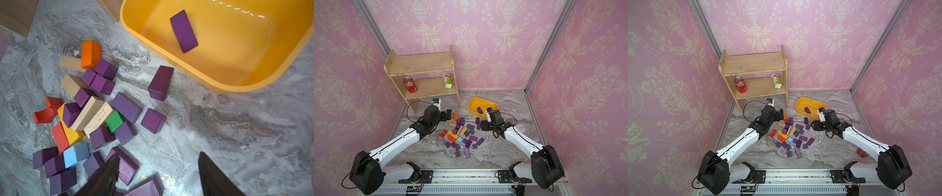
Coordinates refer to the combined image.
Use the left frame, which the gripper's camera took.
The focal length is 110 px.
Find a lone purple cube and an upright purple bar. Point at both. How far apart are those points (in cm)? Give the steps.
Lone purple cube: pixel (152, 120), depth ~ 17.9 cm
Upright purple bar: pixel (160, 83), depth ~ 19.9 cm
Gap across the image ~ 6.0 cm
Depth gap = 19.9 - 17.9 = 2.0 cm
Straight-line distance = sqrt(gap across the image**2 + depth gap**2) = sqrt(6.0**2 + 2.0**2) = 6.3 cm
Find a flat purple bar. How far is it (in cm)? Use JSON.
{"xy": [126, 167], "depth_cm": 19.3}
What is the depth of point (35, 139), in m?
0.288
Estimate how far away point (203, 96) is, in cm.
19.0
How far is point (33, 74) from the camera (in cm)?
34.3
